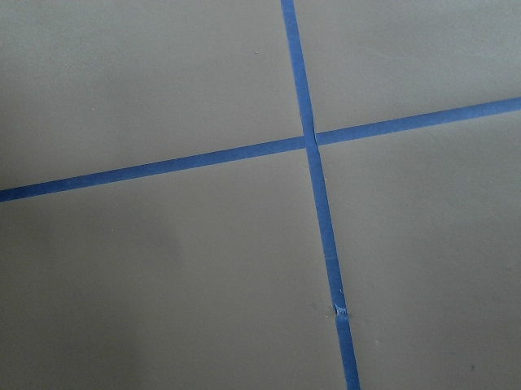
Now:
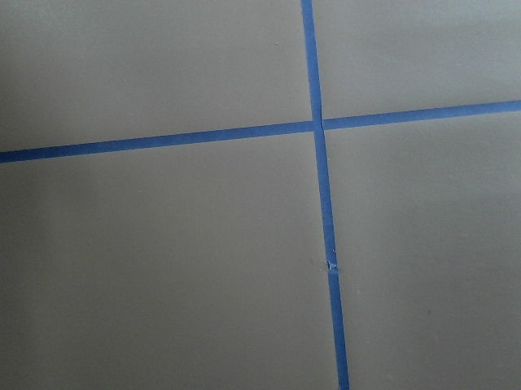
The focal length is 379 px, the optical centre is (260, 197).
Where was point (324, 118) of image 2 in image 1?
[317, 131]
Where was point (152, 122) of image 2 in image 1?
[122, 152]
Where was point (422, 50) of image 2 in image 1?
[430, 42]
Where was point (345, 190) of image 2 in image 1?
[350, 216]
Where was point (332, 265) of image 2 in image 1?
[340, 309]
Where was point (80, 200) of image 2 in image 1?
[47, 244]
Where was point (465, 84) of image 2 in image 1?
[489, 76]
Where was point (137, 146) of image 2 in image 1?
[107, 180]
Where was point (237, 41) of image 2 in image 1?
[211, 54]
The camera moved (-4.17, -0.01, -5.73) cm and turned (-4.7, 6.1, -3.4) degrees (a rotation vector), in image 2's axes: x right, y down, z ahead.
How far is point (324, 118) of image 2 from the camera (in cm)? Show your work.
Match in image 1: (317, 131)
Lens distortion: small
With the camera's turn undone = (317, 131) rotated by (4.7, -6.1, 3.4) degrees = (282, 102)
Shift in x = 282 - 324 = -42 px
Pixels from centre = 282 - 260 = 22 px
Depth = (focal length * move right - pixels from centre * move ahead) / shift = (379 * (-4.17) - 22 * (-5.73)) / (-42) = (-1580.43 - (-126.06)) / (-42) = -1454.37 / (-42) = 34.6 cm
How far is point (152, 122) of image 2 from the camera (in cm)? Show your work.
Match in image 1: (122, 152)
Lens distortion: small
With the camera's turn undone = (122, 152) rotated by (4.7, -6.1, 3.4) degrees = (76, 107)
Shift in x = 76 - 152 = -76 px
Pixels from centre = 76 - 260 = -184 px
Depth = (focal length * move right - pixels from centre * move ahead) / shift = (379 * (-4.17) - (-184) * (-5.73)) / (-76) = (-1580.43 - 1054.32) / (-76) = -2634.75 / (-76) = 34.7 cm
